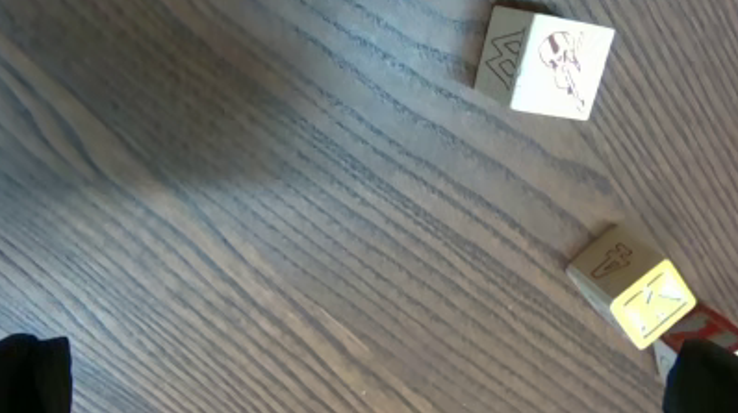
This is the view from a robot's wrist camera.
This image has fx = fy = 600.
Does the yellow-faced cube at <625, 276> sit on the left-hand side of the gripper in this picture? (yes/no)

no

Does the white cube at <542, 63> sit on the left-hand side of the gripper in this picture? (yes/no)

no

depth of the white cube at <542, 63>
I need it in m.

0.187 m

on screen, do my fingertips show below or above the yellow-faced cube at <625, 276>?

below

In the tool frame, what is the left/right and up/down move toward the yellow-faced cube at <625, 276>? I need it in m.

right: 0.108 m, then down: 0.069 m

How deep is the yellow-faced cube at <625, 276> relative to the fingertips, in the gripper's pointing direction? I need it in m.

0.115 m

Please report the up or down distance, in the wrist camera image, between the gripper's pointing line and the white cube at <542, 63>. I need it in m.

up: 0.016 m

